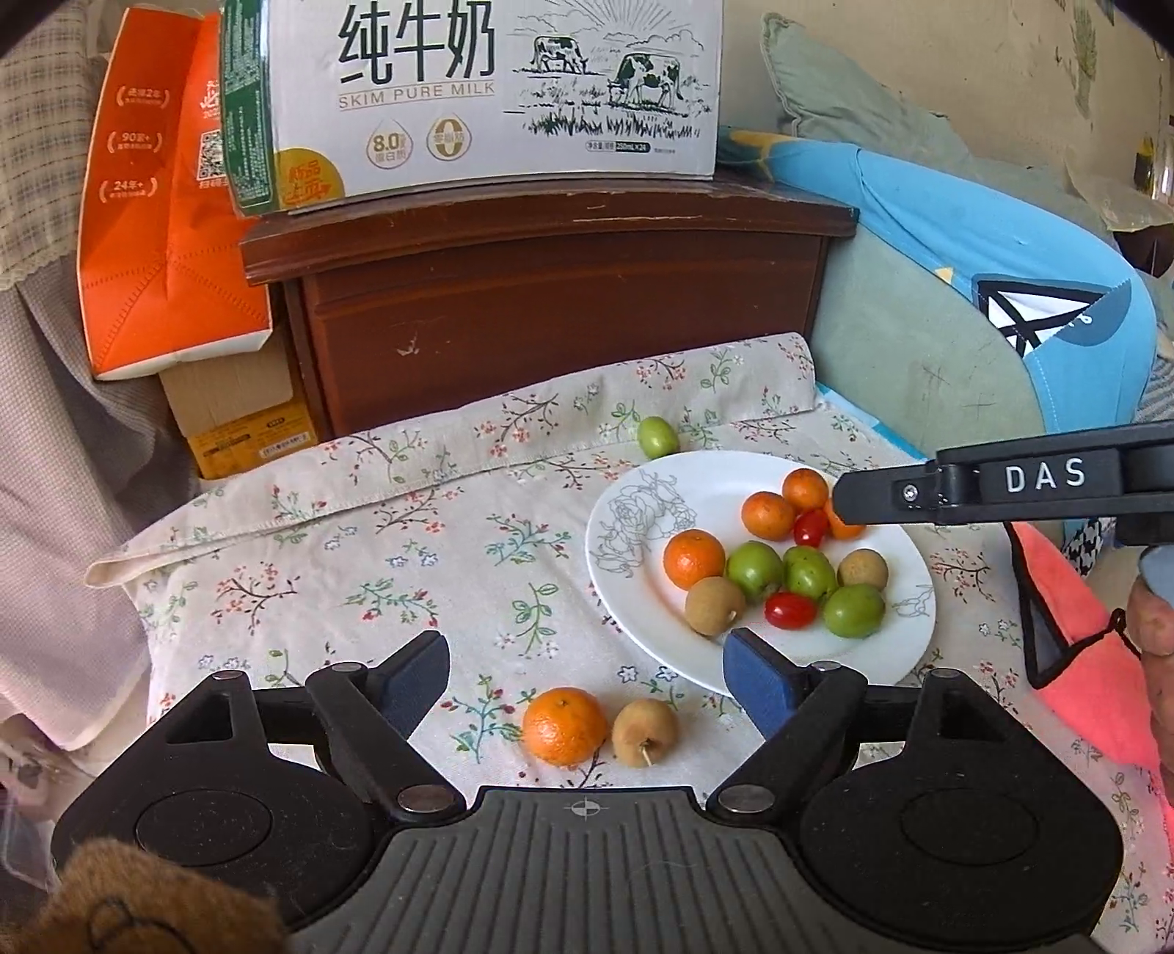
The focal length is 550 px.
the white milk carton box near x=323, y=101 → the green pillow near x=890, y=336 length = 0.486 m
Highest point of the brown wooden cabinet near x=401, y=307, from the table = 0.177 m
